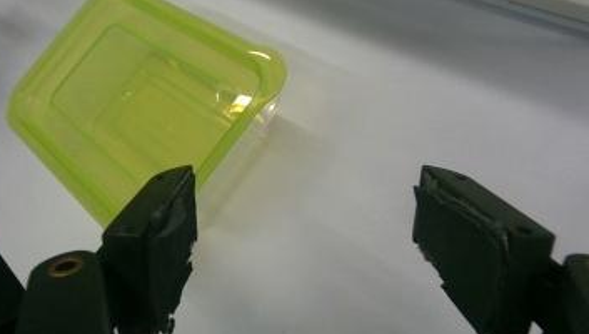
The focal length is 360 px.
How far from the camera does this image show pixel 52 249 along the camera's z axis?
0.225 meters

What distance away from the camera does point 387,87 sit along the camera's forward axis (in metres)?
0.204

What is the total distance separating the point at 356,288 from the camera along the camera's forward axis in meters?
0.174

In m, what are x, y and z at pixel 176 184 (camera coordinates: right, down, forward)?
(-0.029, 0.004, 0.087)

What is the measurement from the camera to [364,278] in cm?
17.5

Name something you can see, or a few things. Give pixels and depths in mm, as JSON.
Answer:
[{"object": "container", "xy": [145, 96], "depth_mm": 233}]

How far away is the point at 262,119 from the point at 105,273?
0.158 metres

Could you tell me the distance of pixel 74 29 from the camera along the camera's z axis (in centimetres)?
21.2

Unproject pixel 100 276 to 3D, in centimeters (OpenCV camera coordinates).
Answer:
(-3.4, 1.9, 6.2)

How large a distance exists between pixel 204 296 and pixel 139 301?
0.132 metres

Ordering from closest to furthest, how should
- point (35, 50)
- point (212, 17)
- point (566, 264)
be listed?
point (566, 264) < point (212, 17) < point (35, 50)

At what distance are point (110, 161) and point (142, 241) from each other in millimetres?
184

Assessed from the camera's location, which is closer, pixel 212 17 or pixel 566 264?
pixel 566 264

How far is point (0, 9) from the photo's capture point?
324 mm

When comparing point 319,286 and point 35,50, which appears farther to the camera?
point 35,50

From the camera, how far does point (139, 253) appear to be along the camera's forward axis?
66 millimetres

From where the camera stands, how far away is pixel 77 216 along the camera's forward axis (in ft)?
0.748

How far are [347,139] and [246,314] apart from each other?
4.18 inches
